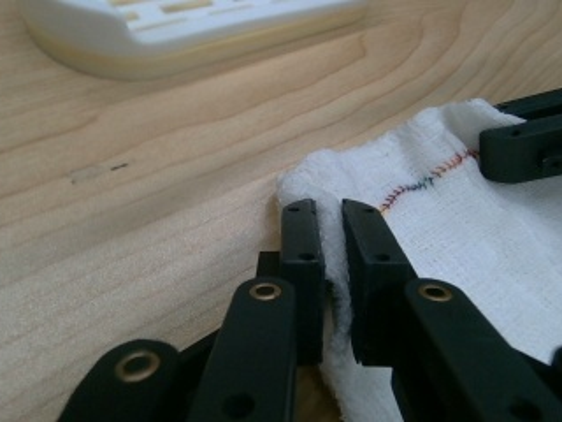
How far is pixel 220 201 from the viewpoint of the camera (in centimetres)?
12.0

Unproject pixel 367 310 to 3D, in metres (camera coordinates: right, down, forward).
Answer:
(0.017, 0.020, 0.074)

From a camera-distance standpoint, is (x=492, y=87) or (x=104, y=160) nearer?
(x=104, y=160)

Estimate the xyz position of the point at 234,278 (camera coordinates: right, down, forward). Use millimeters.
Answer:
(-13, 19, 108)

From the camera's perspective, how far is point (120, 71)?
133mm

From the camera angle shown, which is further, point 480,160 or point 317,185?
point 480,160

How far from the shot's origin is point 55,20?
11.9 cm

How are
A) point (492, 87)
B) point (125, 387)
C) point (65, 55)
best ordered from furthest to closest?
1. point (492, 87)
2. point (65, 55)
3. point (125, 387)

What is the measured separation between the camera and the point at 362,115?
0.524ft

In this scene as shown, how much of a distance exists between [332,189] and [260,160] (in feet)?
0.112

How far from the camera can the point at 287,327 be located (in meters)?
0.060

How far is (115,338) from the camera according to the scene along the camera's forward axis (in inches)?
3.65

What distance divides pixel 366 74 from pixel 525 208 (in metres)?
0.089

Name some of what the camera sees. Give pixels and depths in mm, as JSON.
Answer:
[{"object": "cloth", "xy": [497, 229], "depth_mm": 121}]

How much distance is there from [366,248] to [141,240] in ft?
0.209

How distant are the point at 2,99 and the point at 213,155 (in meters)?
0.067

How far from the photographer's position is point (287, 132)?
143 millimetres

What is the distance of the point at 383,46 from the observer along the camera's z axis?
0.193 meters
